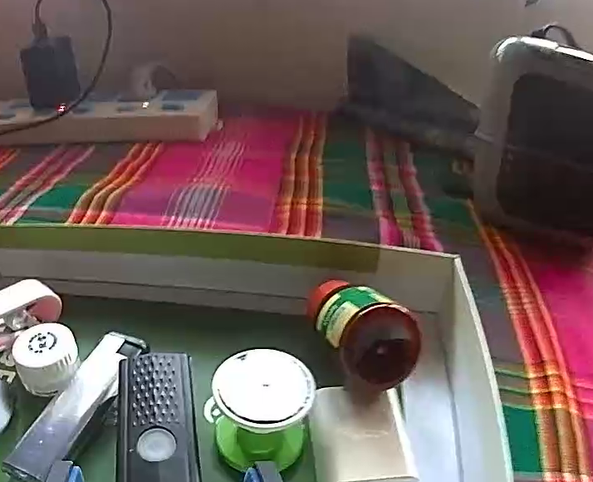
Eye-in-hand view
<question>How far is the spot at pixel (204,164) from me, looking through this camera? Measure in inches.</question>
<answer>Approximately 15.1in.</answer>
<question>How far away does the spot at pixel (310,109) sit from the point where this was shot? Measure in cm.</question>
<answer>I'd estimate 51.1cm.</answer>
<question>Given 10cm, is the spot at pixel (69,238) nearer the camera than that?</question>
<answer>nope</answer>
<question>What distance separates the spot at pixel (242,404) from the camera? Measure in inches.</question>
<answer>I'd estimate 6.1in.</answer>
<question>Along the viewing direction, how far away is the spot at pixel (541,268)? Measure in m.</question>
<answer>I'd estimate 0.309m.</answer>
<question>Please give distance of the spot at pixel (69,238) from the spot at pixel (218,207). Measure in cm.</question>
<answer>Looks like 10.7cm.</answer>
